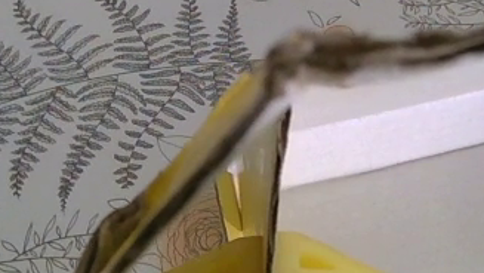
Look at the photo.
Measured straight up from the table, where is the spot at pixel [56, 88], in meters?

0.000 metres.

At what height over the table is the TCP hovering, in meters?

0.101 metres.

